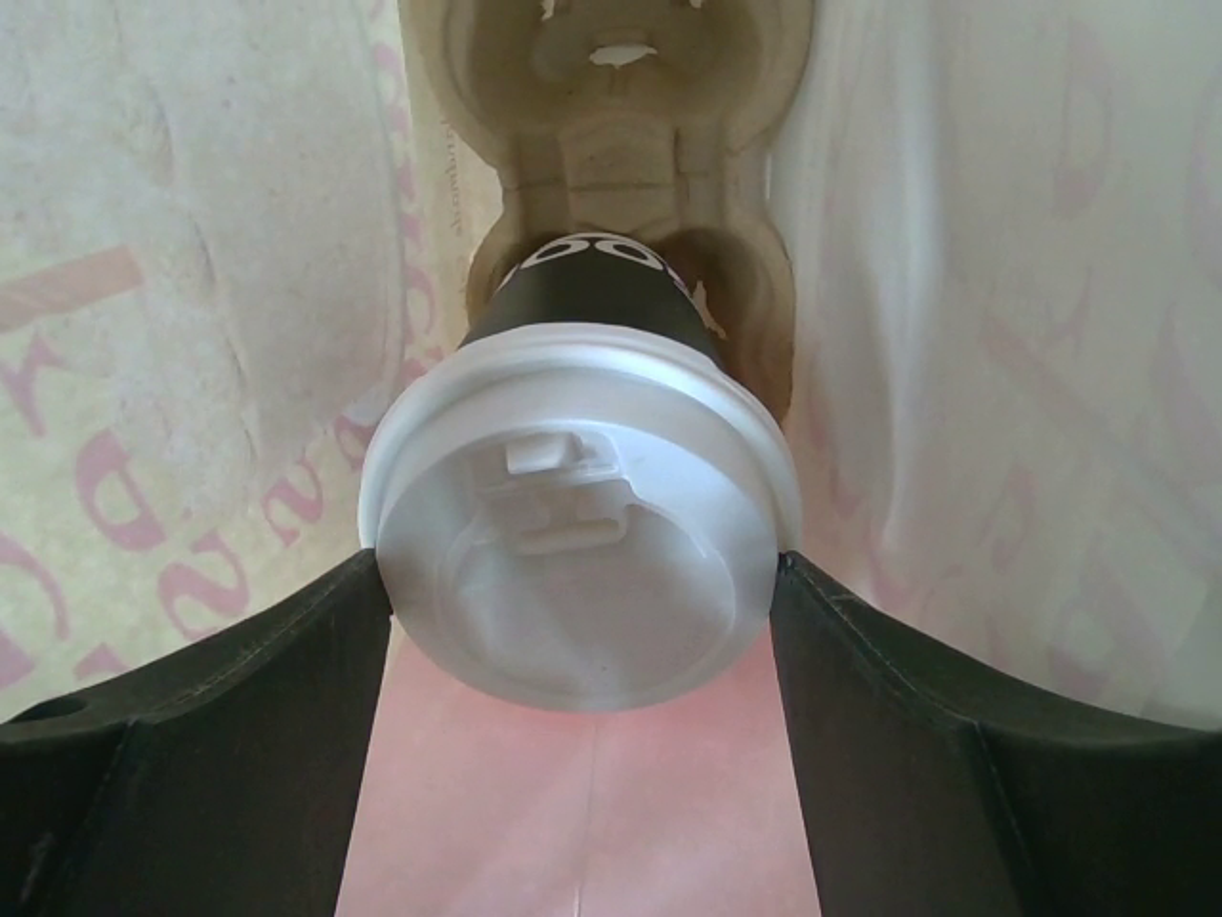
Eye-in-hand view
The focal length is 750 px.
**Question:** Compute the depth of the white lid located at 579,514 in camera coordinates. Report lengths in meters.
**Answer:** 0.132 m

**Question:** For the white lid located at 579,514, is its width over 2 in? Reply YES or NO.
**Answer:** YES

